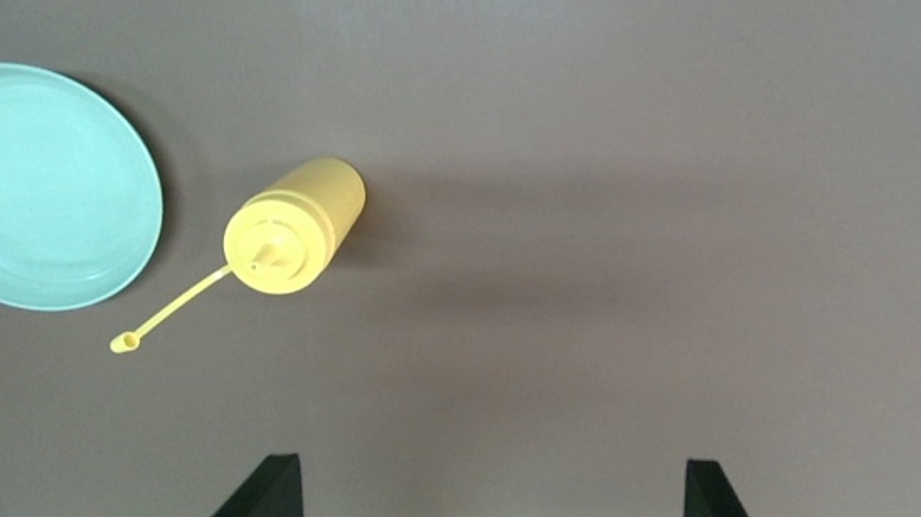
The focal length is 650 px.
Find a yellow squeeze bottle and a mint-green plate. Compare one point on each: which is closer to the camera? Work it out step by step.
Yellow squeeze bottle: pixel (282, 239), depth ≈ 39.0 cm
Mint-green plate: pixel (79, 186), depth ≈ 53.2 cm
Depths: 39.0 < 53.2
Answer: yellow squeeze bottle
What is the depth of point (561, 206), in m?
0.577
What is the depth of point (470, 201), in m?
0.569
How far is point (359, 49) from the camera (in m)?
0.527
